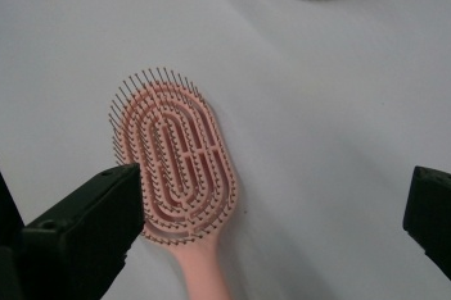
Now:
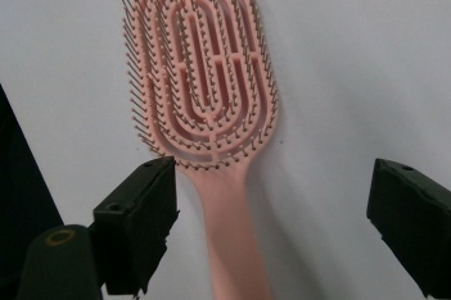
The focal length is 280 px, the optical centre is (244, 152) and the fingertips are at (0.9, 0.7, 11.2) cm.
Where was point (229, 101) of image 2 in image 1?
[198, 186]
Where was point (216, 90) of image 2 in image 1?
[187, 179]
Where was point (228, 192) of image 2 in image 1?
[203, 260]
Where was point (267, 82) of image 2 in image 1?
[227, 167]
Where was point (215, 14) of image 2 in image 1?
[181, 123]
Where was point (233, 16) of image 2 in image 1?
[195, 122]
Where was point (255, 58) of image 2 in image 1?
[215, 150]
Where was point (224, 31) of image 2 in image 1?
[189, 134]
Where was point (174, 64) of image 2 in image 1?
[153, 164]
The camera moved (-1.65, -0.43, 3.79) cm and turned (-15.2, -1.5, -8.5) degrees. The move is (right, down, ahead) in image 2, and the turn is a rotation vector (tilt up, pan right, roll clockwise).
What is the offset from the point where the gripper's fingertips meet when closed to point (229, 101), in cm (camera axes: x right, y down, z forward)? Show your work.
In image 1: (198, 186)
Lens distortion: small
Without the rotation = (198, 186) rotated by (15.2, 1.5, 8.5) degrees = (206, 105)
Shift in x = 206 - 229 = -23 px
Pixels from centre = 206 - 244 = -38 px
Depth = (focal length × move right - pixels from centre × move ahead) / shift = (280 × (-1.65) - (-38) × 3.79) / (-23) = (-462 - (-144.02)) / (-23) = -317.98 / (-23) = 13.8 cm
Right of the camera = (x - centre x) × depth / focal length = (229 - 244) × 13.8 / 280 = -0.7 cm
Down from the camera = (y - centre y) × depth / focal length = (101 - 152) × 13.8 / 280 = -2.5 cm
Offset = (right, down, depth) - fingertips = (-0.7, -2.5, 13.8) - (0.9, 0.7, 11.2) = (-1.6, -3.2, 2.6) cm
If I closed now, would that point be between the fingertips? no
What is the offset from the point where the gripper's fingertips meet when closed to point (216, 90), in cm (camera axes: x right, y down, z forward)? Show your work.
In image 1: (187, 179)
Lens distortion: small
Without the rotation = (187, 179) rotated by (15.2, 1.5, 8.5) degrees = (196, 96)
Shift in x = 196 - 216 = -20 px
Pixels from centre = 196 - 244 = -48 px
Depth = (focal length × move right - pixels from centre × move ahead) / shift = (280 × (-1.65) - (-48) × 3.79) / (-20) = (-462 - (-181.92)) / (-20) = -280.08 / (-20) = 14.0 cm
Right of the camera = (x - centre x) × depth / focal length = (216 - 244) × 14.0 / 280 = -1.4 cm
Down from the camera = (y - centre y) × depth / focal length = (90 - 152) × 14.0 / 280 = -3.1 cm
Offset = (right, down, depth) - fingertips = (-1.4, -3.1, 14.0) - (0.9, 0.7, 11.2) = (-2.3, -3.8, 2.8) cm
If I closed now, would that point be between the fingertips? no
